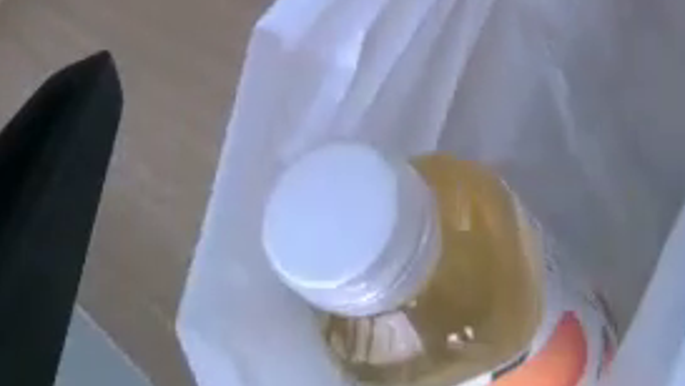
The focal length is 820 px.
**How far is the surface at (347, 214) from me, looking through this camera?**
Roughly 18.2 centimeters

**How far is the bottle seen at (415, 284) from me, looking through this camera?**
Roughly 19.5 centimeters

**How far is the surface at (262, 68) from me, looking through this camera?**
Roughly 33.4 centimeters

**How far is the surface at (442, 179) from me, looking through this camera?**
Roughly 21.4 centimeters

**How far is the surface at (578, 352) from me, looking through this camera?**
Roughly 24.6 centimeters

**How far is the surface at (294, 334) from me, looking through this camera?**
Roughly 34.0 centimeters

